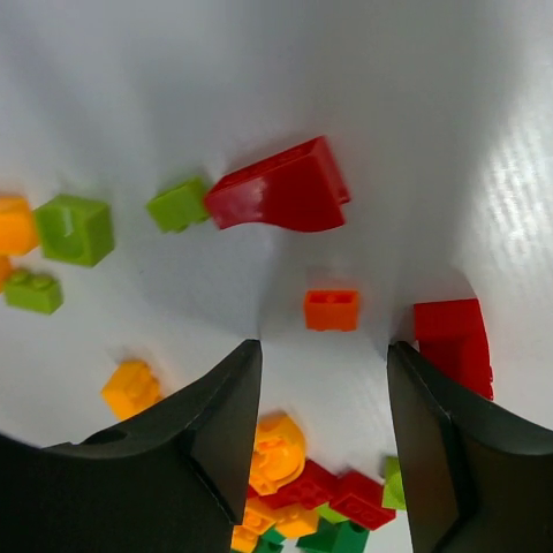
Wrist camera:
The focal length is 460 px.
From the camera's view, would pushing the green brick seen at (x=74, y=225) on its right side make it slide toward the red lego brick seen at (x=294, y=190)?
a: no
b: yes
Answer:
a
If I put my fingers on the right side of the red lego brick seen at (x=294, y=190), from the camera's view, are they between the red lego brick seen at (x=294, y=190) and the green brick seen at (x=74, y=225)?
a: yes
b: no
Answer:
b
